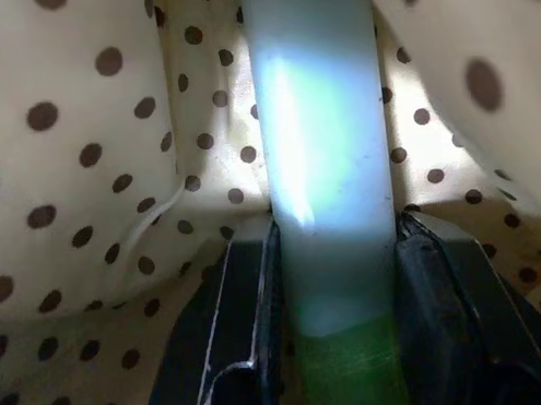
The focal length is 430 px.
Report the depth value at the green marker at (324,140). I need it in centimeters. 8.0 centimeters
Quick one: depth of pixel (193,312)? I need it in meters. 0.068 meters
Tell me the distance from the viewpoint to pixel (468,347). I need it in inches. 2.4 inches
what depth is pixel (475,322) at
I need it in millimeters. 62 millimeters
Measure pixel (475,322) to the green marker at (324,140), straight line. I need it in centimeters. 4.0 centimeters
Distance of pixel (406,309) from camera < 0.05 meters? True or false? false
